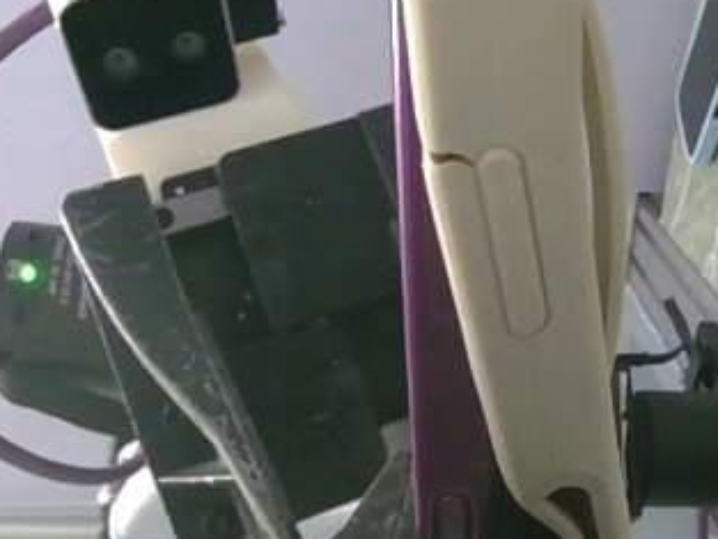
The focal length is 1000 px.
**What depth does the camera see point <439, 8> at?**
Approx. 0.077 m.

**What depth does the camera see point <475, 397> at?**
Approx. 0.102 m.

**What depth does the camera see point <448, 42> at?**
Approx. 0.078 m.

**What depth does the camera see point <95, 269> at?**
Approx. 0.250 m.

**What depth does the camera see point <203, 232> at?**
Approx. 0.276 m.

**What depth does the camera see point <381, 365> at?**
Approx. 0.276 m.

